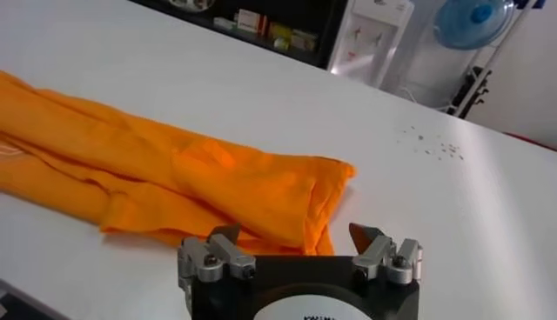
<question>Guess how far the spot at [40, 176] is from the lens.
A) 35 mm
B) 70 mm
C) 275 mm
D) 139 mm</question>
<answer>C)</answer>
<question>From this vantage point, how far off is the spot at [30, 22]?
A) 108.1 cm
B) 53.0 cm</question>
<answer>B)</answer>
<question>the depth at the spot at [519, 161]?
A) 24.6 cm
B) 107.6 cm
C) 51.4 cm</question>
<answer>C)</answer>
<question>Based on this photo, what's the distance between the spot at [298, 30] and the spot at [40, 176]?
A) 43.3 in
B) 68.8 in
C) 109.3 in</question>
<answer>B)</answer>
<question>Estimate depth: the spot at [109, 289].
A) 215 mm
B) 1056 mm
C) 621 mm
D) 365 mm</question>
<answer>A)</answer>
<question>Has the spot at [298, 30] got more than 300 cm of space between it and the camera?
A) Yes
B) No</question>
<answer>B)</answer>
